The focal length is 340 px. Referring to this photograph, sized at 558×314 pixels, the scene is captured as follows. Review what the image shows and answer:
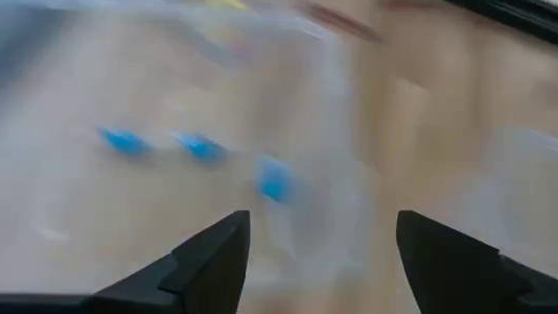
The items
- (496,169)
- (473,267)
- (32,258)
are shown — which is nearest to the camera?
(473,267)

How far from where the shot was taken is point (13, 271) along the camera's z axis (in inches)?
11.06

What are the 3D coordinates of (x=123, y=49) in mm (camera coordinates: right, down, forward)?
(-175, -121, 396)

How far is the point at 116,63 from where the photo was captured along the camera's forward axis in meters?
0.39

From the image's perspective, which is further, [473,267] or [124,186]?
[124,186]

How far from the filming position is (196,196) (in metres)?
0.33

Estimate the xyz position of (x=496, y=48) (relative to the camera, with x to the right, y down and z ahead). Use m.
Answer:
(0.341, -0.169, 0.511)

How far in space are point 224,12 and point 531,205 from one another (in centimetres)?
45.2

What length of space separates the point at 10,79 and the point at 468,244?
1.414 ft

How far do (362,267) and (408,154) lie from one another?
0.15m

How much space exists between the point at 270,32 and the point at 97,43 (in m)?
0.20

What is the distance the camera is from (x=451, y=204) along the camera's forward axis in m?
0.37

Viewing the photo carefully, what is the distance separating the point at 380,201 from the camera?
1.180 feet

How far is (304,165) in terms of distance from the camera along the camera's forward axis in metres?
0.36

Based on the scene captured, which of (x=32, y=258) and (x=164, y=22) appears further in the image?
(x=164, y=22)

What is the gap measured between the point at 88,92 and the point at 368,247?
33.0 cm

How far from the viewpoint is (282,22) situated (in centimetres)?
45.8

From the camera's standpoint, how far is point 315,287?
310 mm

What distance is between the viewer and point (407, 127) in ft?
1.35

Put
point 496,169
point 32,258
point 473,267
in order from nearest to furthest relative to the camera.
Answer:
point 473,267 < point 32,258 < point 496,169

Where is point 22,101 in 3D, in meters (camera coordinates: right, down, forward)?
(-0.252, -0.055, 0.347)

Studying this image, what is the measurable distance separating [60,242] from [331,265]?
9.50 inches

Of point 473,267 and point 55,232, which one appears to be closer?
point 473,267
